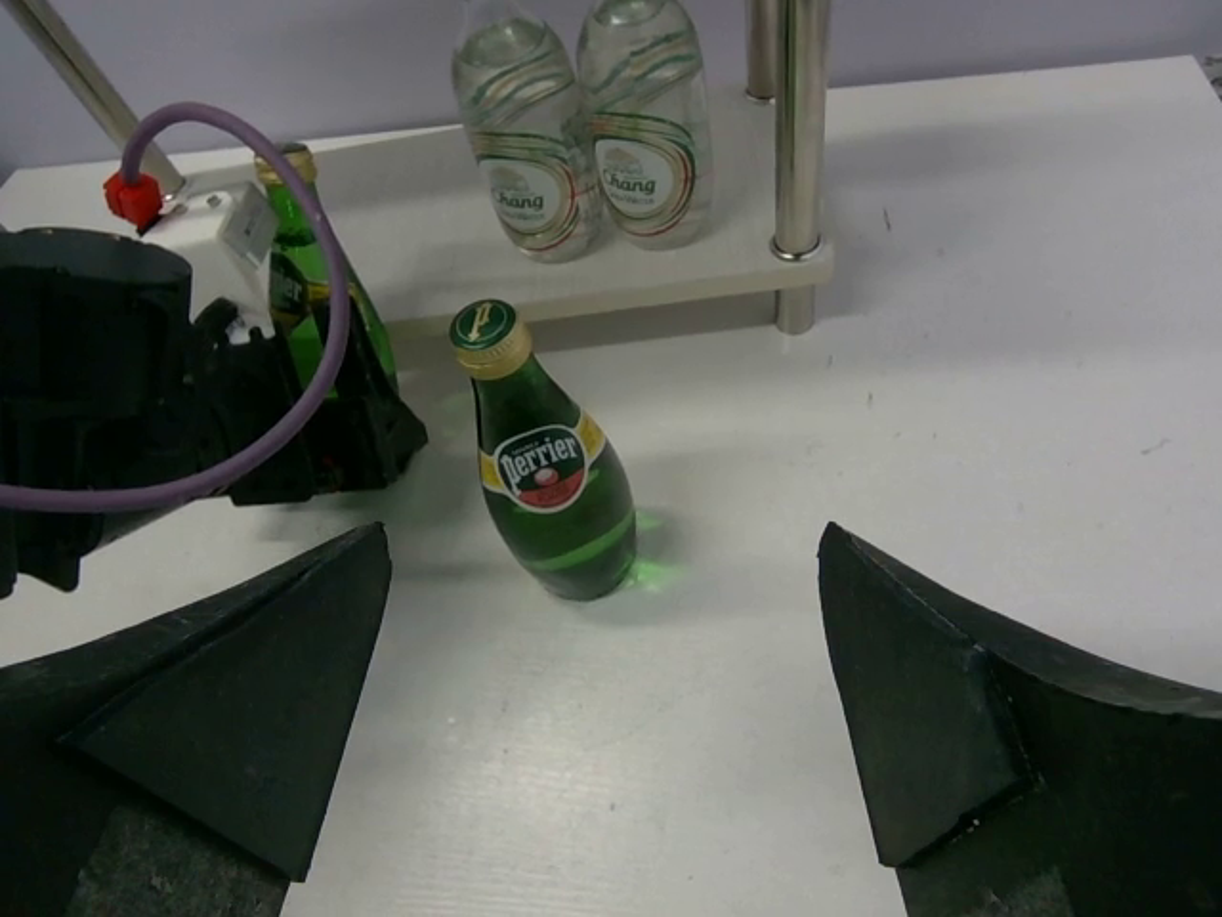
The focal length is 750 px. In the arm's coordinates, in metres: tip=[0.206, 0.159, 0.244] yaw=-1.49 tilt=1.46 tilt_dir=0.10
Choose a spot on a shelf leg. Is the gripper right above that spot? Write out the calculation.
Shelf leg: at (804, 170)
Spot straight below the gripper: (716, 778)
Gap right in the image ≈ 0.073 m
Gap up in the image ≈ 0.268 m
Image right, in the arm's axes = (cos(yaw), sin(yaw)) = (cos(-1.49), sin(-1.49)) = (0.081, -0.997)
Image up, in the arm's axes = (-sin(yaw), cos(yaw)) = (0.997, 0.081)
Move = gap right × image right + gap up × image up = 0.073 × (0.081, -0.997) + 0.268 × (0.997, 0.081) = (0.273, -0.051) m
New position = tip + move = (0.206, 0.159) + (0.273, -0.051) = (0.479, 0.108) m
Length of the move = √(0.273² + (-0.051)²) = 0.278 m
Lined up (within 0.02 m)? 0.278 ≥ 0.02, so no
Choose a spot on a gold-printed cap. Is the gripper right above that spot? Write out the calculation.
Gold-printed cap: at (489, 339)
Spot straight below the gripper: (716, 778)
Gap right in the image ≈ -0.056 m
Gap up in the image ≈ 0.115 m
Image right, in the arm's axes = (cos(yaw), sin(yaw)) = (cos(-1.49), sin(-1.49)) = (0.081, -0.997)
Image up, in the arm's axes = (-sin(yaw), cos(yaw)) = (0.997, 0.081)
Move = gap right × image right + gap up × image up = -0.056 × (0.081, -0.997) + 0.115 × (0.997, 0.081) = (0.110, 0.065) m
New position = tip + move = (0.206, 0.159) + (0.110, 0.065) = (0.316, 0.224) m
Length of the move = √(0.110² + 0.065²) = 0.128 m
Lined up (within 0.02 m)? 0.128 ≥ 0.02, so no
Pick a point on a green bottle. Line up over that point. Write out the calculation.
Green bottle: at (298, 268)
Spot straight below the gripper: (716, 778)
Gap right in the image ≈ -0.175 m
Gap up in the image ≈ 0.209 m
Image right, in the arm's axes = (cos(yaw), sin(yaw)) = (cos(-1.49), sin(-1.49)) = (0.081, -0.997)
Image up, in the arm's axes = (-sin(yaw), cos(yaw)) = (0.997, 0.081)
Move = gap right × image right + gap up × image up = -0.175 × (0.081, -0.997) + 0.209 × (0.997, 0.081) = (0.194, 0.191) m
New position = tip + move = (0.206, 0.159) + (0.194, 0.191) = (0.400, 0.350) m
Length of the move = √(0.194² + 0.191²) = 0.272 m
Lined up before moving (within 0.02 m)? 0.272 ≥ 0.02, so no
